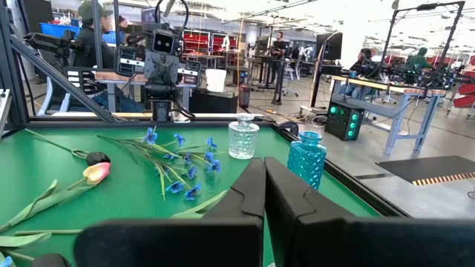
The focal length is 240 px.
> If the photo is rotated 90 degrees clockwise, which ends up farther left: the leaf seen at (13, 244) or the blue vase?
The leaf
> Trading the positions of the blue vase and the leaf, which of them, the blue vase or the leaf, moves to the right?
The leaf
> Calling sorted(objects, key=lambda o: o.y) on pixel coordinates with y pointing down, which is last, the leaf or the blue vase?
The leaf
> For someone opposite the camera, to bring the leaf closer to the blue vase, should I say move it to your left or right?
Left
